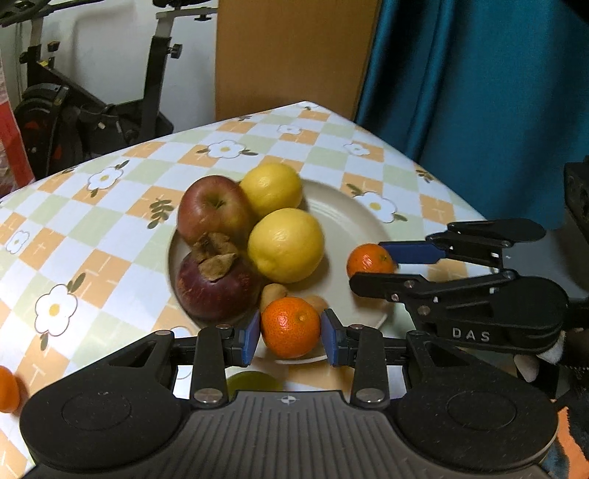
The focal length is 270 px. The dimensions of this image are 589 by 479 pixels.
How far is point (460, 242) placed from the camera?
0.579 ft

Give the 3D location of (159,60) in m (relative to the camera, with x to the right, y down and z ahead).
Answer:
(-0.416, -0.603, 0.662)

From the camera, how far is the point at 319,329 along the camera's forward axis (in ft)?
0.483

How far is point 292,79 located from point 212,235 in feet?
1.577

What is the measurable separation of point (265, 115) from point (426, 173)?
307 millimetres

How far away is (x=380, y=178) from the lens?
0.364 m

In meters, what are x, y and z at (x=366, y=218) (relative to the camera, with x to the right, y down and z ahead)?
(0.077, -0.030, 0.267)

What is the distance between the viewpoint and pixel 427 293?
0.138m

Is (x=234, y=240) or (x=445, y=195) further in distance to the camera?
(x=445, y=195)

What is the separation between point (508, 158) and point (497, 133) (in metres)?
0.043

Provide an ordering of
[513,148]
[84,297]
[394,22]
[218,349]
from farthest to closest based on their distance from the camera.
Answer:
[394,22] → [513,148] → [84,297] → [218,349]

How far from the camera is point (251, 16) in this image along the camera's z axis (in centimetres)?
38.9

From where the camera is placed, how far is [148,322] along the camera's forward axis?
0.196m

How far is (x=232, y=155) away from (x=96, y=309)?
10.43 inches

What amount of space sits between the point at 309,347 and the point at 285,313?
23 mm

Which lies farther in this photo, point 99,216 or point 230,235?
point 99,216

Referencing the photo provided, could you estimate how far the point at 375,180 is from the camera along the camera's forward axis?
359 mm

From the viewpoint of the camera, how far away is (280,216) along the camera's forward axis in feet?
0.663

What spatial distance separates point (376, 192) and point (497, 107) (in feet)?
0.822

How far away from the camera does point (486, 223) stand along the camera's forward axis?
0.178m

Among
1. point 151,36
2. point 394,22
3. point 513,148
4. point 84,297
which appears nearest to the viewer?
point 84,297

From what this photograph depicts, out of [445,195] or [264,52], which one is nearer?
[445,195]

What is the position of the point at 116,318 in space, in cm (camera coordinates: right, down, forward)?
(-14.5, 5.9, 19.3)
